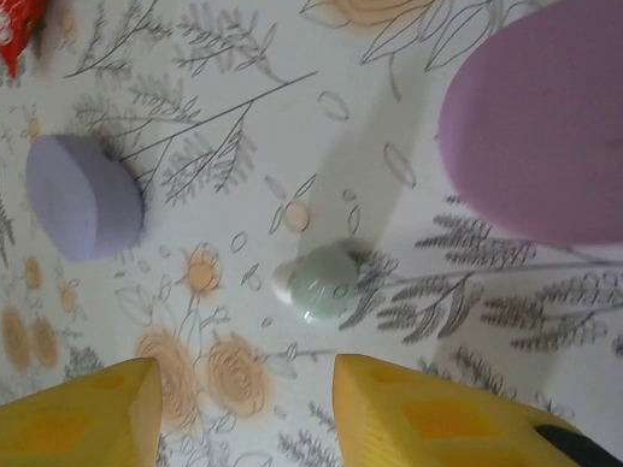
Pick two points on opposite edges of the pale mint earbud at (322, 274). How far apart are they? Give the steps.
Real span ≈ 2.1 cm
Opposite edges: (295, 309), (344, 249)
Span in the image = √((344 − 295)² + (309 − 249)²) = 77 px
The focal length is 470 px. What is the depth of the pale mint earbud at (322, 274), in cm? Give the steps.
Depth = focal length × real span ÷ span in the image = 470 × 2.1 ÷ 77 = 12.8 cm
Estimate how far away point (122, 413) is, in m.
0.069
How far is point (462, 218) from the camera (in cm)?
11.0
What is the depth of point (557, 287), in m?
0.099
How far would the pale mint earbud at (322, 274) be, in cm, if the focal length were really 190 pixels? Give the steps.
Depth = focal length × real span ÷ span in the image = 190 × 2.1 ÷ 77 = 5.2 cm
